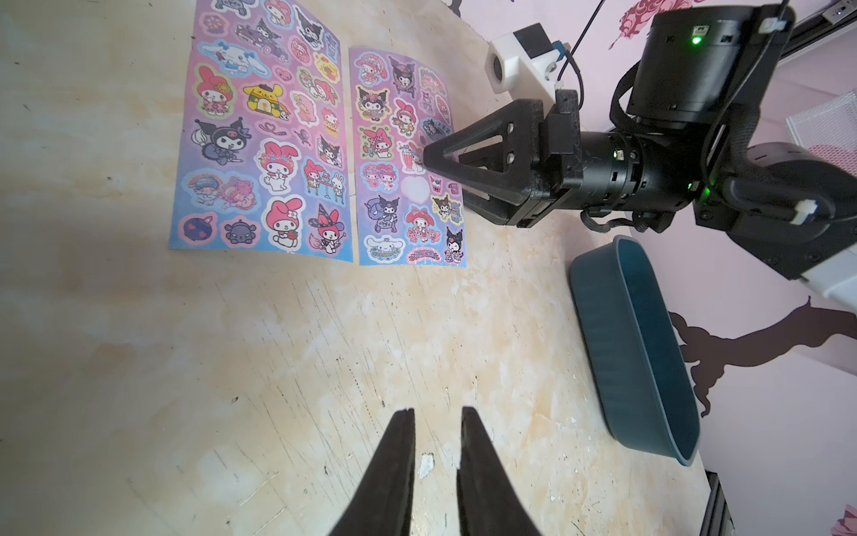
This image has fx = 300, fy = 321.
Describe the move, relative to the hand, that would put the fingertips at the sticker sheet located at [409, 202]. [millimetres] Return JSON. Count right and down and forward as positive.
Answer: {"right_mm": -17, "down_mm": -20, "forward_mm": 159}
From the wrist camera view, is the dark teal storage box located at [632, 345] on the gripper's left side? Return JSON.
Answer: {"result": false}
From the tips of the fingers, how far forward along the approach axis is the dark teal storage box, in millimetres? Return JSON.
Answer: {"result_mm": 188}
